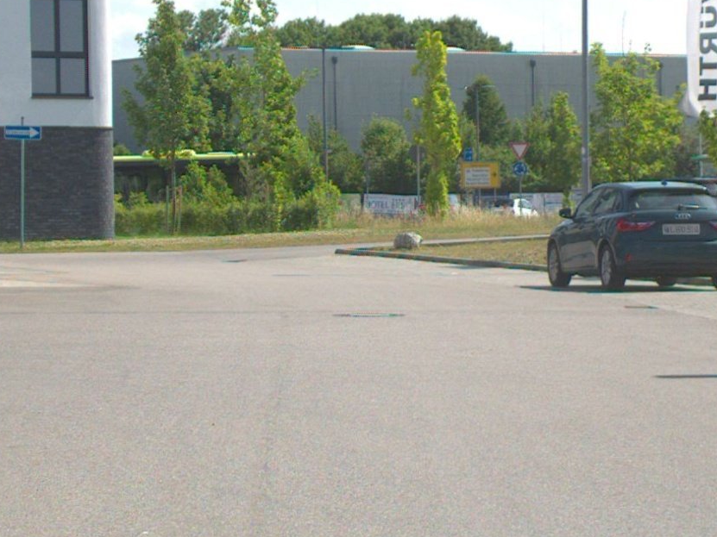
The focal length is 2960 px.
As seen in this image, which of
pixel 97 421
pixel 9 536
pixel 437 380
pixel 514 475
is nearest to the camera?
pixel 9 536

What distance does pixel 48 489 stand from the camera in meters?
14.1

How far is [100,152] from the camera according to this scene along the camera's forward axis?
73347 mm

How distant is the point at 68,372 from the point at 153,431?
5065mm

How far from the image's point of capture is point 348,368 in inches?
882

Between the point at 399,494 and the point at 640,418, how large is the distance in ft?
13.9

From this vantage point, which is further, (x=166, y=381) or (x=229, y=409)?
(x=166, y=381)

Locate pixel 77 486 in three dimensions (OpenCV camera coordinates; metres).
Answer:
(-1.34, 1.03, 14.11)

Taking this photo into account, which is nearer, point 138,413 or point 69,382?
point 138,413

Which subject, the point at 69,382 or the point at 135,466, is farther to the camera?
the point at 69,382

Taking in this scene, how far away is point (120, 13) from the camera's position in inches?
2900

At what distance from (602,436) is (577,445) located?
52cm

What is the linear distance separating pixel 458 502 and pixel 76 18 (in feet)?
200

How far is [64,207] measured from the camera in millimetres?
72728

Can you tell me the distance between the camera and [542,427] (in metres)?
17.2

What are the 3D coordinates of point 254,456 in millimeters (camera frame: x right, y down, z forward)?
(-550, 984, 15584)

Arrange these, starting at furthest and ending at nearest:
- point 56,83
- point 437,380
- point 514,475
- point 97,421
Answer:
1. point 56,83
2. point 437,380
3. point 97,421
4. point 514,475

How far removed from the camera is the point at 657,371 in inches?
860

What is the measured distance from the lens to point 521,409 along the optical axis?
60.8 feet

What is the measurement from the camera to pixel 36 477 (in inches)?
574

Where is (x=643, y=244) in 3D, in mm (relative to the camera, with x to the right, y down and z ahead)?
(3627, -307, 37704)

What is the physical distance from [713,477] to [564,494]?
3.29ft

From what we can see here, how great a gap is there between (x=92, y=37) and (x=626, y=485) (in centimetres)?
6042
